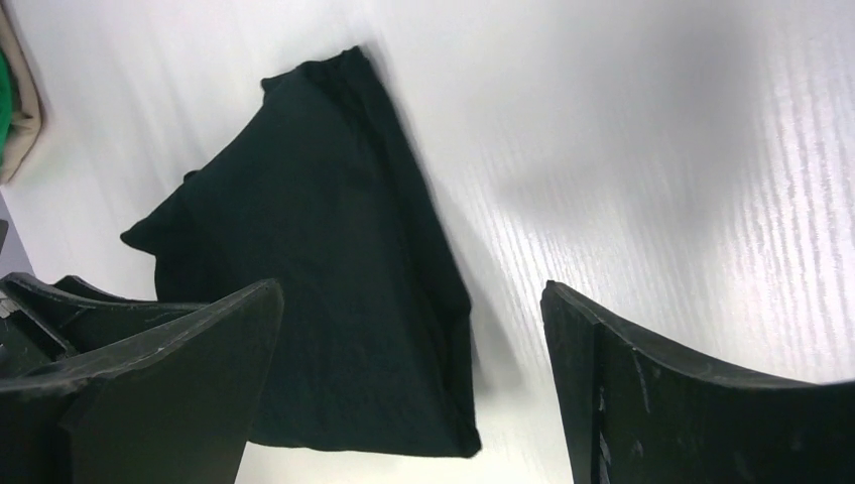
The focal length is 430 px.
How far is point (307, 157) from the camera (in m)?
0.26
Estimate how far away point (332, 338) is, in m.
0.28
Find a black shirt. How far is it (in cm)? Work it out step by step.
Location: (323, 282)
Opposite edges: (240, 132), (374, 451)
Span in the image = √((374 - 240)² + (451 - 132)²) = 346 px
Physical span ≈ 22.1 cm
Distance = focal length × physical span / span in the image = 430 × 22.1 / 346 = 27.5 cm
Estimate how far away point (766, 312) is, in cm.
16.2
